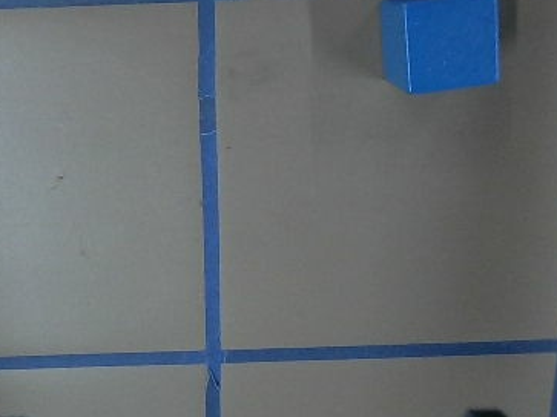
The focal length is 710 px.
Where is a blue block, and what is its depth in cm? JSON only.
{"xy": [442, 34], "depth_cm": 37.2}
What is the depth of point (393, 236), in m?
0.457
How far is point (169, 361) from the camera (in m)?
0.483
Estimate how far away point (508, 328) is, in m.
0.475
